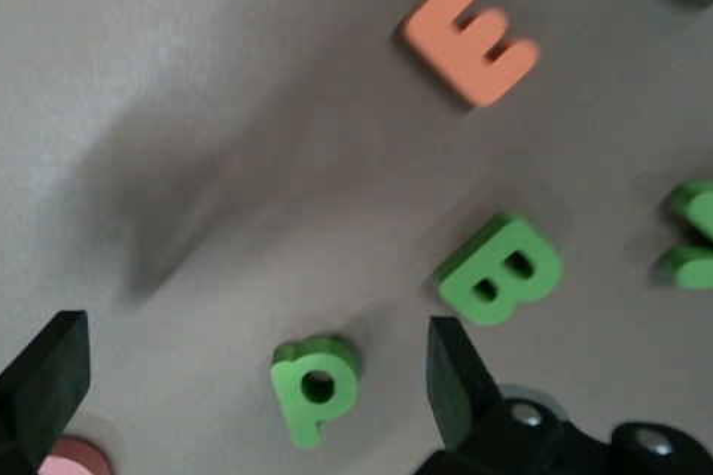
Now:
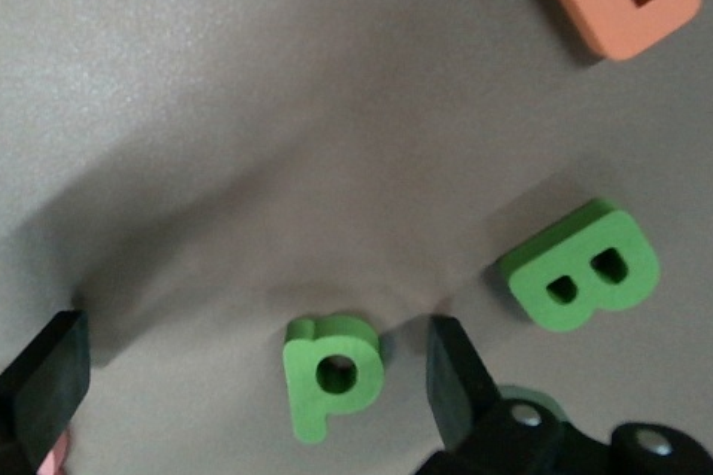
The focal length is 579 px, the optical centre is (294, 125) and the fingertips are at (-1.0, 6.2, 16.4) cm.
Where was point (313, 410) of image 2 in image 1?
[304, 419]
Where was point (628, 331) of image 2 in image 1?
[550, 316]
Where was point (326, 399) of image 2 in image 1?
[314, 409]
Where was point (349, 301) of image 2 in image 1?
[319, 323]
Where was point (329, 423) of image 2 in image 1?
[320, 429]
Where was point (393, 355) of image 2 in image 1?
[364, 364]
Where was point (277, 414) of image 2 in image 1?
[275, 422]
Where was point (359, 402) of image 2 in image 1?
[341, 408]
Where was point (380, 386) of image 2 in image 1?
[355, 393]
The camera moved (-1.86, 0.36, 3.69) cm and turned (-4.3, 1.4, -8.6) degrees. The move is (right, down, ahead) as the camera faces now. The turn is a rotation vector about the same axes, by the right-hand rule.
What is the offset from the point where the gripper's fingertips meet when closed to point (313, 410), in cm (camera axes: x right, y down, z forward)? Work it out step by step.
Same point in image 1: (304, 419)
Lens distortion: small
Without the rotation = (304, 419) rotated by (4.3, -1.4, 8.6) degrees = (250, 364)
Parallax in x = 250 - 313 = -63 px
Pixels from centre = 250 - 294 = -44 px
Depth = (focal length * move right - pixels from centre * move ahead) / parallax = (579 * (-1.86) - (-44) * 3.69) / (-63) = (-1076.94 - (-162.36)) / (-63) = -914.58 / (-63) = 14.5 cm
Right of the camera = (x - centre x) * depth / focal length = (313 - 294) * 14.5 / 579 = 0.5 cm
Down from the camera = (y - centre y) * depth / focal length = (410 - 125) * 14.5 / 579 = 7.1 cm
From the fingertips = (right, down, depth) - fingertips = (0.5, 7.1, 14.5) - (-1.0, 6.2, 16.4) = (1.5, 0.9, -1.9) cm
Between the fingers? yes
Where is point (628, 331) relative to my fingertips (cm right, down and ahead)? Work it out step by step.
Same point in image 1: (550, 316)
Lens distortion: small
Without the rotation = (550, 316) rotated by (4.3, -1.4, 8.6) degrees = (500, 301)
Parallax in x = 500 - 628 = -128 px
Pixels from centre = 500 - 294 = 206 px
Depth = (focal length * move right - pixels from centre * move ahead) / parallax = (579 * (-1.86) - 206 * 3.69) / (-128) = (-1076.94 - 760.14) / (-128) = -1837.08 / (-128) = 14.4 cm
Right of the camera = (x - centre x) * depth / focal length = (628 - 294) * 14.4 / 579 = 8.3 cm
Down from the camera = (y - centre y) * depth / focal length = (331 - 125) * 14.4 / 579 = 5.1 cm
From the fingertips = (right, down, depth) - fingertips = (8.3, 5.1, 14.4) - (-1.0, 6.2, 16.4) = (9.3, -1.1, -2.0) cm
Between the fingers? no
